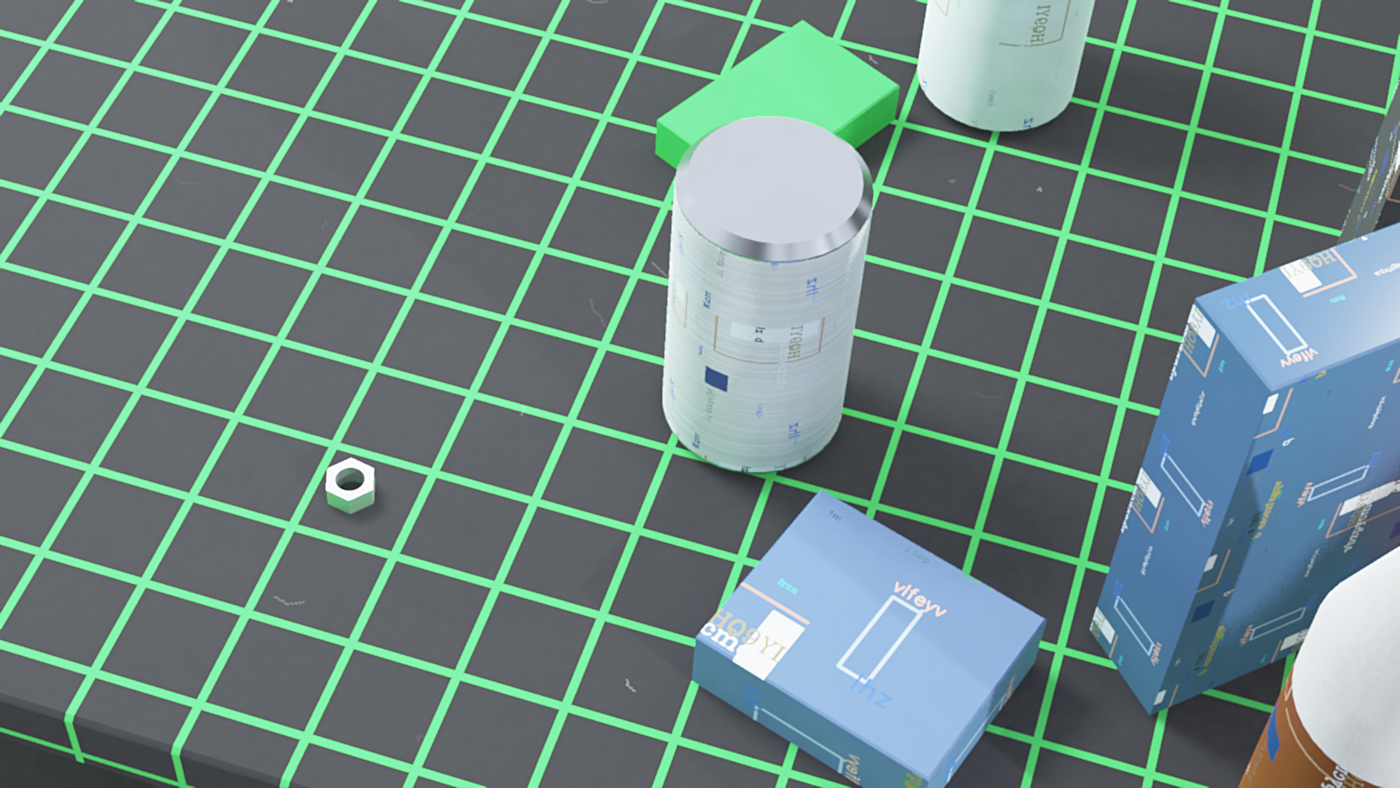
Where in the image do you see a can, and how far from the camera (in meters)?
(763, 291), 0.774 meters

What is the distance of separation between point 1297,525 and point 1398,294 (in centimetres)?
8.9

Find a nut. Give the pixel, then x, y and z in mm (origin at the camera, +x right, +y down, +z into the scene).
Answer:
(348, 475), at (-125, 29, 842)

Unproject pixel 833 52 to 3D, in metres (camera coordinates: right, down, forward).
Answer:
(0.055, -0.139, 0.967)

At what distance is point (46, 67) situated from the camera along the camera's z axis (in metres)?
0.969

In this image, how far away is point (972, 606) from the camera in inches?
31.11

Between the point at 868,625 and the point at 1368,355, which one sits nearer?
the point at 1368,355

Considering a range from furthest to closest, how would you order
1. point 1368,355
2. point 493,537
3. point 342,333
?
point 342,333 > point 493,537 > point 1368,355

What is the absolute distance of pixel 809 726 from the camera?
0.771m

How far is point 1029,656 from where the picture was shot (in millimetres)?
795

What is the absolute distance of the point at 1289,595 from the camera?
2.552 ft

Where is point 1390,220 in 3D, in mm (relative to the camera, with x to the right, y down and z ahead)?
(231, -58, 792)

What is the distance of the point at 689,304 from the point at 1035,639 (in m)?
0.161

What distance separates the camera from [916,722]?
2.497 ft

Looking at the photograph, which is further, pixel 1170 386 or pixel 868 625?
pixel 868 625

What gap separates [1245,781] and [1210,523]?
79 mm

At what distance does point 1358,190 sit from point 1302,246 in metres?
0.067

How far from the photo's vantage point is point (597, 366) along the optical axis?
2.900 ft

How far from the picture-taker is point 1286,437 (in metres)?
0.689
